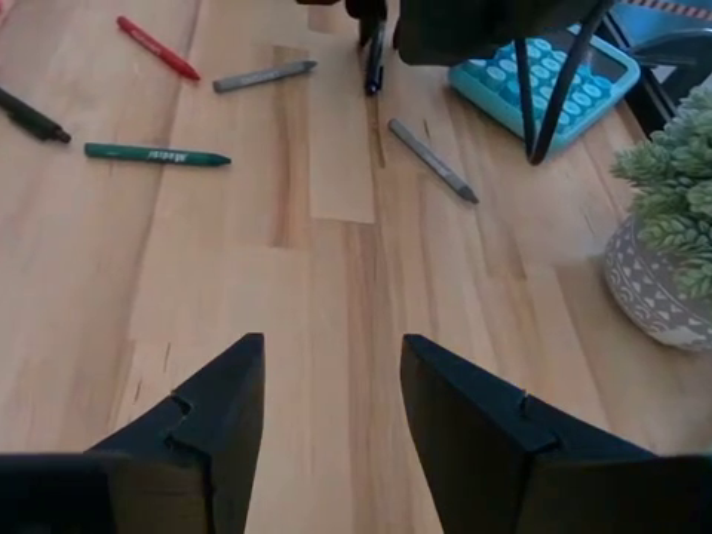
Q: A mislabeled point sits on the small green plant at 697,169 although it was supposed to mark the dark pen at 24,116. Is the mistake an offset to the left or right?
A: Right
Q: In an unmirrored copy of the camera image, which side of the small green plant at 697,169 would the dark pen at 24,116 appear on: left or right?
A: Left
